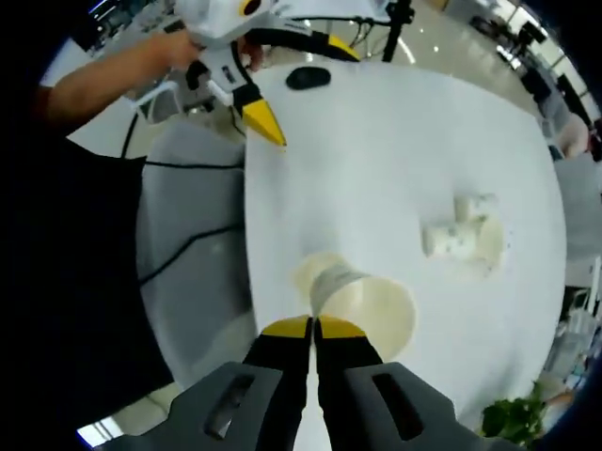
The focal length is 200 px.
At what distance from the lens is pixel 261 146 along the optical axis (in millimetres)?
353

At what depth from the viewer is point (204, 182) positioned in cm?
29.0

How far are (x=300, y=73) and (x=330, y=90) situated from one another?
0.258ft

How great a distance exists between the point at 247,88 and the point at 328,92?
0.296m

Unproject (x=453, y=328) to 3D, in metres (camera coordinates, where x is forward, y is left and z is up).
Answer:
(0.297, -0.300, -0.209)

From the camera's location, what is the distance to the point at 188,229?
0.875 feet

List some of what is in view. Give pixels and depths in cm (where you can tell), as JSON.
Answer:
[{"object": "table", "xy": [395, 161], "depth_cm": 33.7}, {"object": "standing cup", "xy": [314, 272]}]

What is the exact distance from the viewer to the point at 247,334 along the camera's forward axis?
0.375 metres

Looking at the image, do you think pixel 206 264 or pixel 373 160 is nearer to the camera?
pixel 206 264

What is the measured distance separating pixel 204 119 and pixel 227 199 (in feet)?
3.703

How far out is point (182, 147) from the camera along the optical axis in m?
0.241

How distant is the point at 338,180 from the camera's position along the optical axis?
33.8cm

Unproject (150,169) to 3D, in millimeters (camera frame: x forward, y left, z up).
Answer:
(202, 221, 82)

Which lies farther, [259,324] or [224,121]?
[224,121]

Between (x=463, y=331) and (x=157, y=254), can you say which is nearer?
(x=157, y=254)

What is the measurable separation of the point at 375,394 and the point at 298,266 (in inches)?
11.19

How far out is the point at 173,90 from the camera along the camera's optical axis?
1.685 ft

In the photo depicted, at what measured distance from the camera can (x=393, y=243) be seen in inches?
12.71
